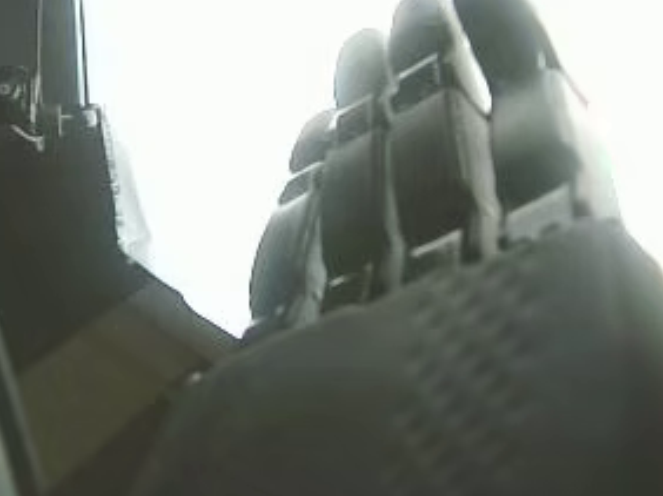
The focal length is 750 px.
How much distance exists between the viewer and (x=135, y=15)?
1.867 feet

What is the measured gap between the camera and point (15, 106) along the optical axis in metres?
0.561

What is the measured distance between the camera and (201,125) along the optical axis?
1.977ft

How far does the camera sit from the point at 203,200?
2.268 ft

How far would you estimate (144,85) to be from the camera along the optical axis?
0.633 m
